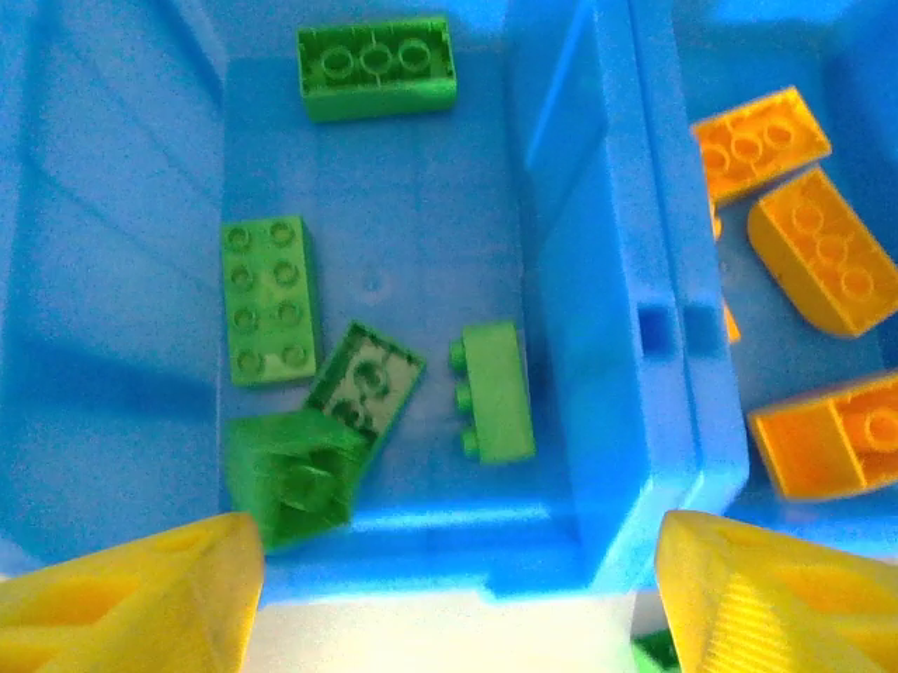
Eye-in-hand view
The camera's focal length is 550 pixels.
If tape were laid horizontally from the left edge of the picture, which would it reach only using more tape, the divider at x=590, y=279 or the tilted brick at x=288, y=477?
the divider
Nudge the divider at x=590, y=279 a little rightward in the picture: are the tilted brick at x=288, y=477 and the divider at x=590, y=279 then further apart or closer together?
further apart
